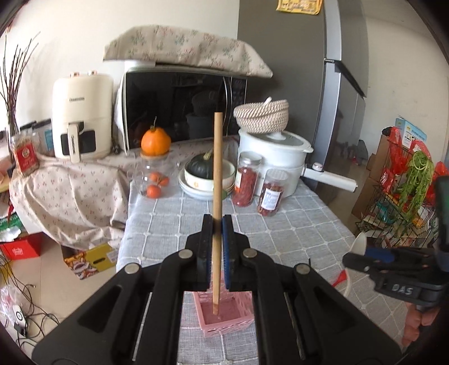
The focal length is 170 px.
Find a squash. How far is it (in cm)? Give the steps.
Pixel: (156, 142)
Opposite edges: (152, 156), (159, 127)
Apparent span = √((159 - 152)² + (156 - 127)²) = 30 px
True span ≈ 7.6 cm
Depth = focal length × true span / apparent span = 170 × 7.6 / 30 = 43.1 cm
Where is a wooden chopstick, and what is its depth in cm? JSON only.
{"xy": [217, 214], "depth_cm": 12.4}
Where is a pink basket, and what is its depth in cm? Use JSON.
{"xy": [215, 324], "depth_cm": 13.3}
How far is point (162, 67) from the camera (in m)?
0.412
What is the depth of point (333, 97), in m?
0.477
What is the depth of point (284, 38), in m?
0.540
